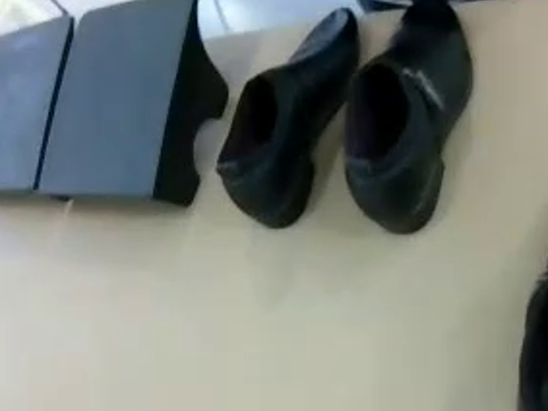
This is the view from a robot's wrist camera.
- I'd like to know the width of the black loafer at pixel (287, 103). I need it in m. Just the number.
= 0.089
